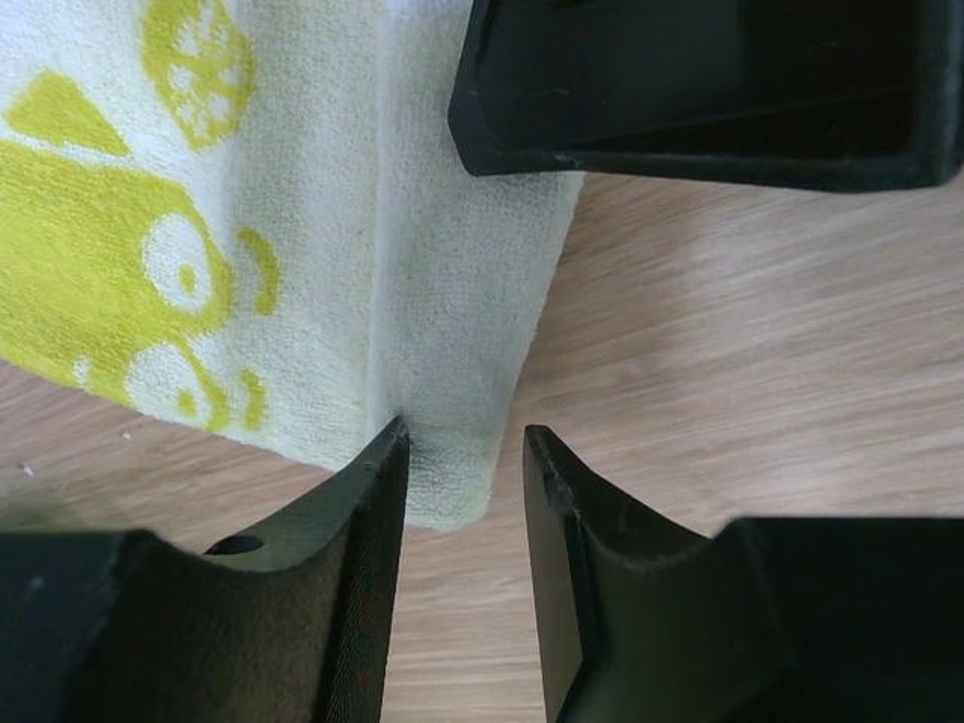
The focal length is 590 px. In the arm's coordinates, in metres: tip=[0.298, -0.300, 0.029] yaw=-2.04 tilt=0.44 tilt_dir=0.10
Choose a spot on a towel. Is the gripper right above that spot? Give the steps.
Towel: pixel (256, 252)
Spot straight below the gripper: (472, 431)
Offset right in the image ≈ -0.052 m
Offset up in the image ≈ 0.043 m
Image right, in the arm's axes = (cos(yaw), sin(yaw)) = (cos(-2.04), sin(-2.04)) = (-0.452, -0.892)
Image up, in the arm's axes = (-sin(yaw), cos(yaw)) = (0.892, -0.452)
Move = offset right · image right + offset up · image up = -0.052 · (-0.452, -0.892) + 0.043 · (0.892, -0.452) = (0.062, 0.027) m
Target = tip + move = (0.298, -0.300) + (0.062, 0.027) = (0.360, -0.273) m
Distance to move = √(0.062² + 0.027²) = 0.068 m
Lined up (within 0.02 m)? 0.068 ≥ 0.02, so no
